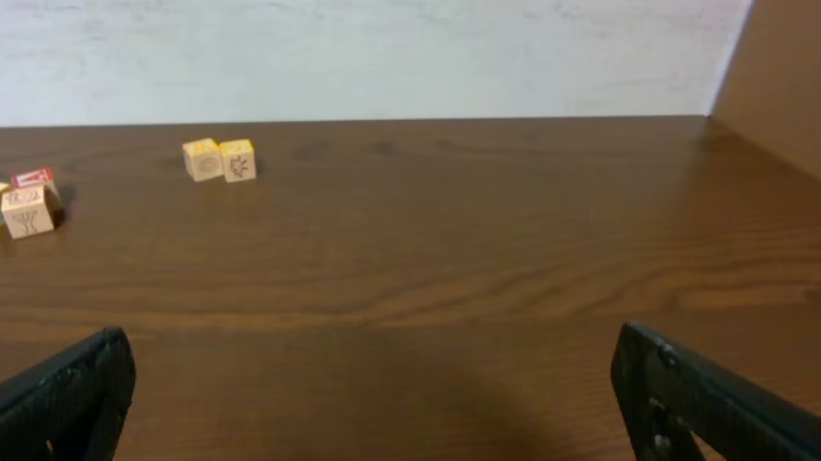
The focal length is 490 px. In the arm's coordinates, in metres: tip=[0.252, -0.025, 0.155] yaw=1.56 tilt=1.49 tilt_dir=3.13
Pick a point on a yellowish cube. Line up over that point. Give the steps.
Yellowish cube: at (235, 148)
Going straight down, the gripper lands: below the picture
Offset right in the picture ≈ -0.125 m
Offset up in the picture ≈ 0.357 m
Picture right, in the arm's axes = (cos(yaw), sin(yaw)) = (cos(1.56), sin(1.56)) = (0.011, 1.000)
Picture up, in the arm's axes = (-sin(yaw), cos(yaw)) = (-1.000, 0.011)
Move = offset right · picture right + offset up · picture up = -0.125 · (0.011, 1.000) + 0.357 · (-1.000, 0.011) = (-0.358, -0.121) m
New position = tip + move = (0.252, -0.025) + (-0.358, -0.121) = (-0.106, -0.146) m
Length of the move = √((-0.358)² + (-0.121)²) = 0.378 m
Lined up to begin with (within 0.02 m)? 0.378 ≥ 0.02, so no
